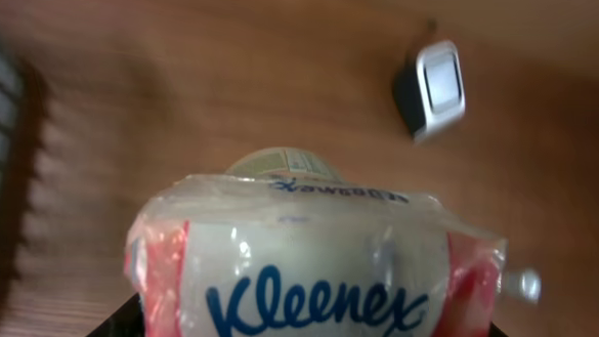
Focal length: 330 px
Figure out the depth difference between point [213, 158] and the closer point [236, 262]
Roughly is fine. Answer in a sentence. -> My estimate is 40cm.
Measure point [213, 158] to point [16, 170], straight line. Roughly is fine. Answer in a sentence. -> They're about 22cm apart.
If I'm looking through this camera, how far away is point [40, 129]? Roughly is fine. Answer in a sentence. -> That's 39cm.
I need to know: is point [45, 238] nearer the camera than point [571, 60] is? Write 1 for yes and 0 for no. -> 1
